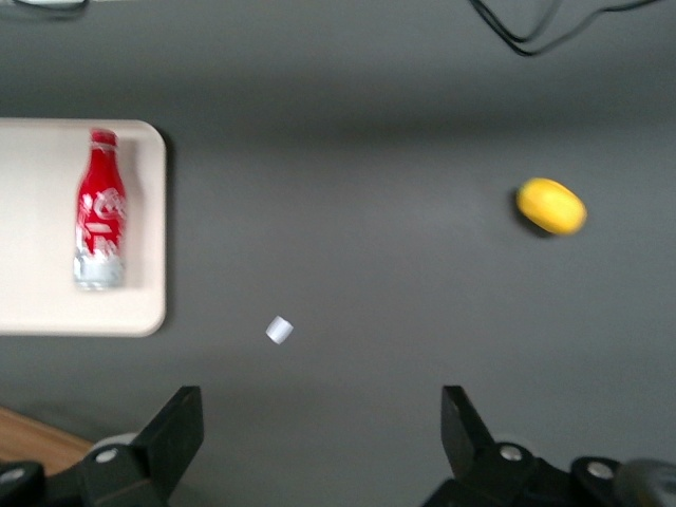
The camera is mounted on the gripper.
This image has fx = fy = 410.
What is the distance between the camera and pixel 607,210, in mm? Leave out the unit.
528
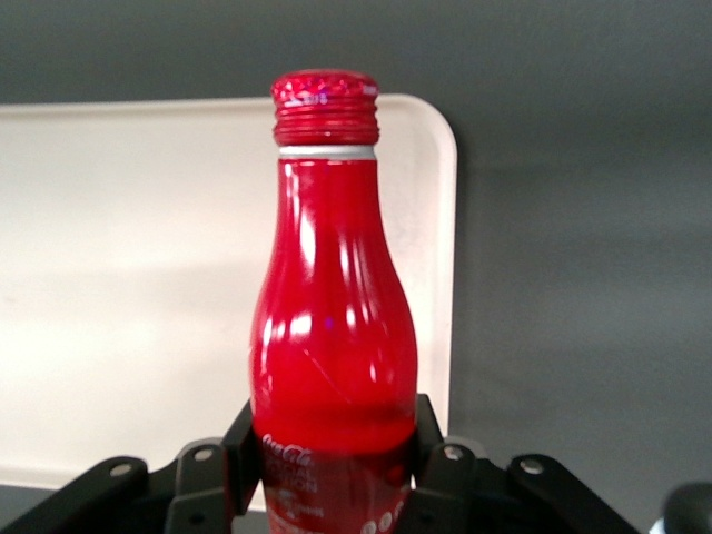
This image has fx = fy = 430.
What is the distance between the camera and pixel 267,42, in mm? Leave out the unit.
259
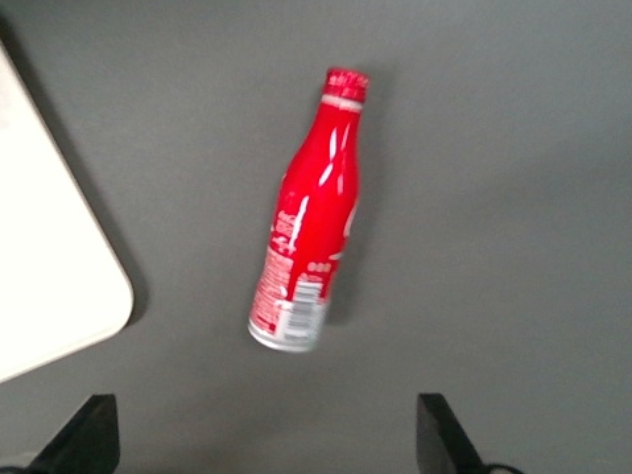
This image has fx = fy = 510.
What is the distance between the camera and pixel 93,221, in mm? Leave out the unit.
358
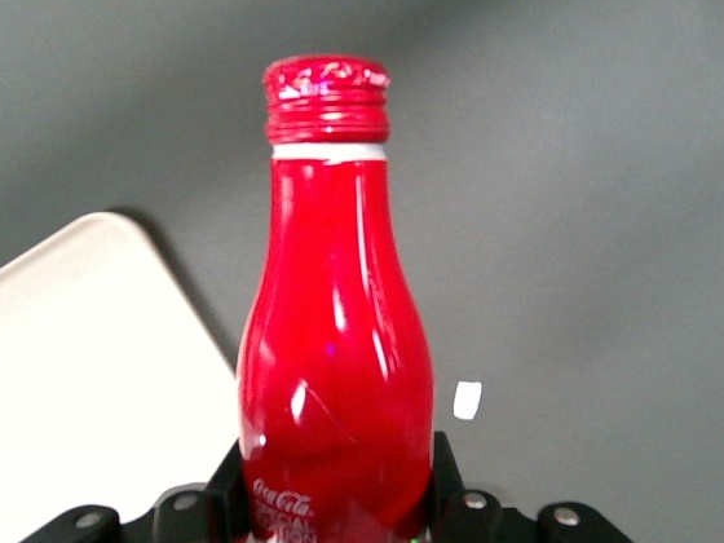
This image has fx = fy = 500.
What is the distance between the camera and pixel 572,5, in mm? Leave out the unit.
333
